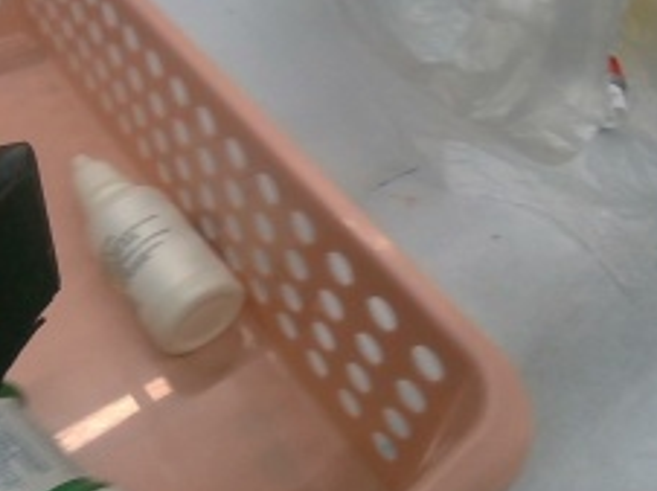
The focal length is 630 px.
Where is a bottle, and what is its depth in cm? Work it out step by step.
Location: (170, 271)
Opposite edges: (110, 271), (185, 221)
Size in the image = √((185 - 110)² + (271 - 221)²) = 90 px
True size ≈ 2.7 cm
Depth = focal length × true size / size in the image = 630 × 2.7 / 90 = 18.9 cm
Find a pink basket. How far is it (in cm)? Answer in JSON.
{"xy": [332, 434], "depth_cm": 19.1}
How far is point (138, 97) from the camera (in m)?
0.213
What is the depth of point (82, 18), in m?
0.228
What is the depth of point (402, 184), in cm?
26.1
